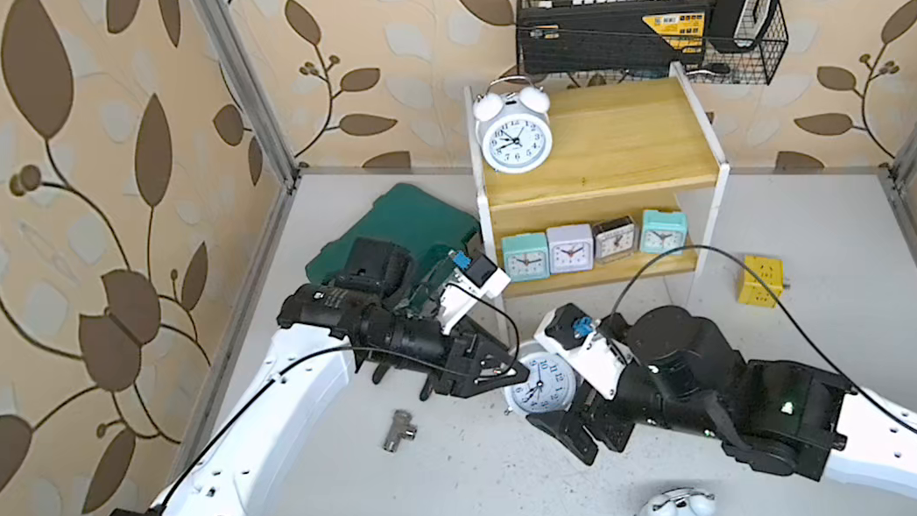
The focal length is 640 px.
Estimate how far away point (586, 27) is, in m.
0.844
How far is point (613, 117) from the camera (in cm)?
83.3
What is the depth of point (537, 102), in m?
0.708
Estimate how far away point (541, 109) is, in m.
0.708
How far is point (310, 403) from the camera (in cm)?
50.6
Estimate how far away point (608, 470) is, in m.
0.879
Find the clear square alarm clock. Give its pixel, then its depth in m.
(613, 240), 0.875 m
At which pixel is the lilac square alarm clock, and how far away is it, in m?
(571, 247), 0.860 m
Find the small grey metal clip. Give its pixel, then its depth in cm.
(401, 427), 89.9 cm
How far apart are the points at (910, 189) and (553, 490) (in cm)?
91.1
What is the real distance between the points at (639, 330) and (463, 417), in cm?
48.0
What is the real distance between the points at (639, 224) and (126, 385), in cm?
69.6
